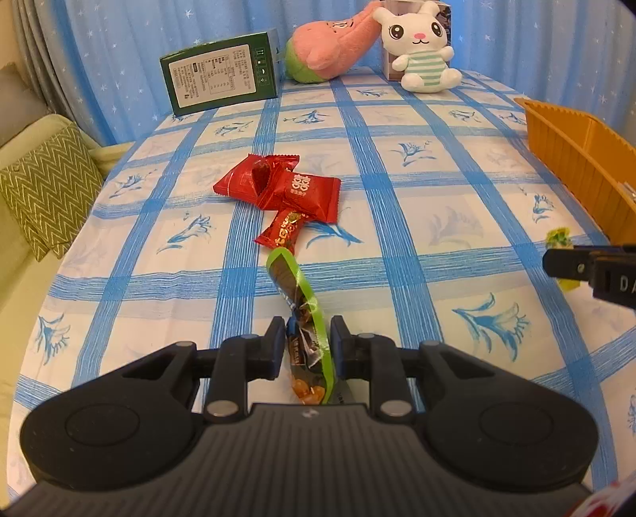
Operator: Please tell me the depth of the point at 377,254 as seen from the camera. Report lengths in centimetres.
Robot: 21.5
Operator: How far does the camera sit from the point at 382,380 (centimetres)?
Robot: 7.3
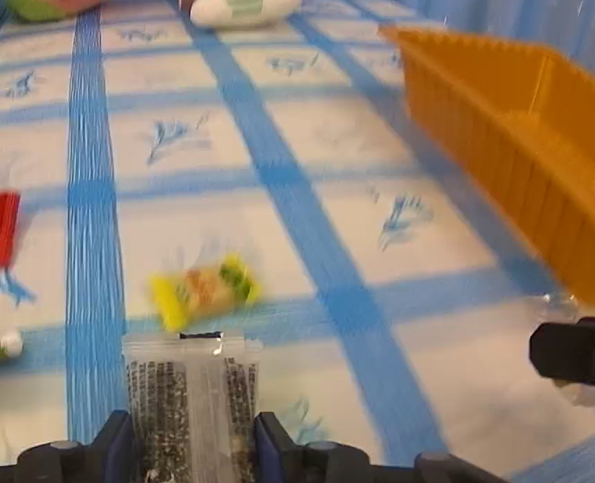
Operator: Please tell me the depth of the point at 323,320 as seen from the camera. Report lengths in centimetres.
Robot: 23.1
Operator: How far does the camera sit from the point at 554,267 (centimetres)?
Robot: 27.9
